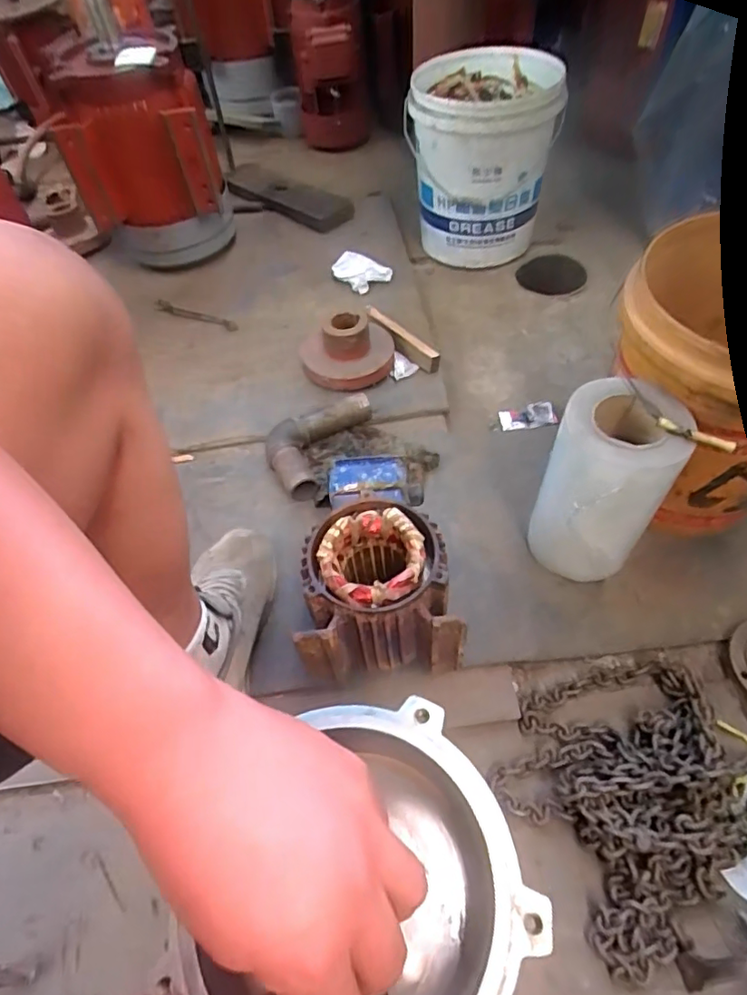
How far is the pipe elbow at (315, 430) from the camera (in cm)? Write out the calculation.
Endpoints: (361, 393), (293, 499)
Physical size ≈ 20.4 cm
Size in the image = sqrt((361 - 293)^2 + (499 - 393)^2) = 126 px
Focal length ≈ 570 px
Distance from the camera = focal length * physical size / size in the image = 570 * 20.4 / 126 = 92.3 cm
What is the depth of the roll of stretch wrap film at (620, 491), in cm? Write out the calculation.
Endpoints: (653, 387), (548, 571)
Physical size ≈ 26.8 cm
Size in the image = sqrt((653 - 548)^2 + (571 - 387)^2) = 212 px
Distance from the camera = focal length * physical size / size in the image = 570 * 26.8 / 212 = 72.1 cm
